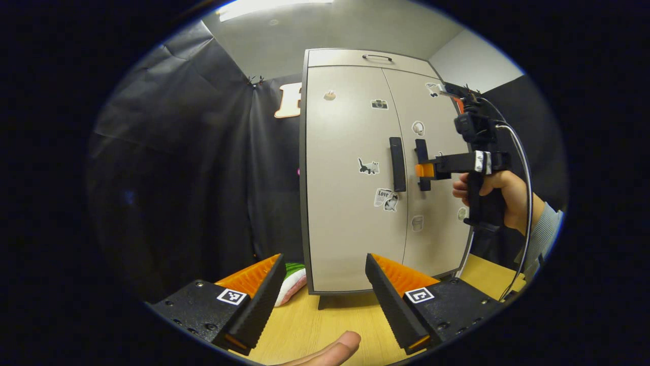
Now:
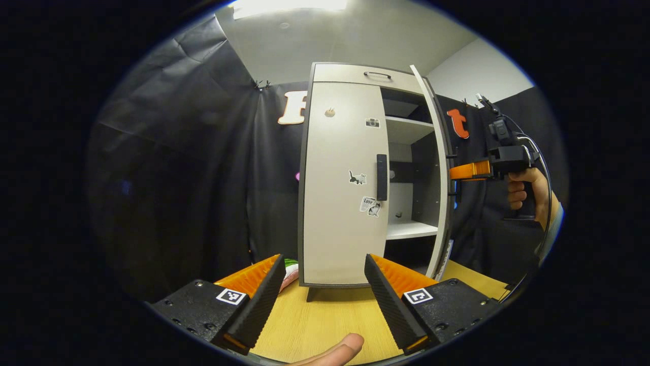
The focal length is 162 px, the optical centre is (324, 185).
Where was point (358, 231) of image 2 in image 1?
[374, 229]
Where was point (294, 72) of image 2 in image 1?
[288, 66]
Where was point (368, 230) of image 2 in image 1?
[385, 226]
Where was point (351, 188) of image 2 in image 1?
[361, 179]
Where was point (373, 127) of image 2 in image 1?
[381, 109]
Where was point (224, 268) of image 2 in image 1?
[226, 271]
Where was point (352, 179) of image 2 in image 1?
[363, 168]
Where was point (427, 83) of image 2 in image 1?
[430, 66]
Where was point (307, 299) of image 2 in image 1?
[319, 306]
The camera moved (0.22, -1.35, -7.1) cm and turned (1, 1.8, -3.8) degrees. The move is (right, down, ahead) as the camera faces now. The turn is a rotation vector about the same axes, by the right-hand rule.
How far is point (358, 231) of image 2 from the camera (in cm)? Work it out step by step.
In image 1: (374, 229)
Lens distortion: too large to triangulate
Depth ≈ 44.6 cm
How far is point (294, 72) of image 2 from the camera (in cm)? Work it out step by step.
In image 1: (288, 66)
Lens distortion: too large to triangulate
Depth ≈ 92.9 cm
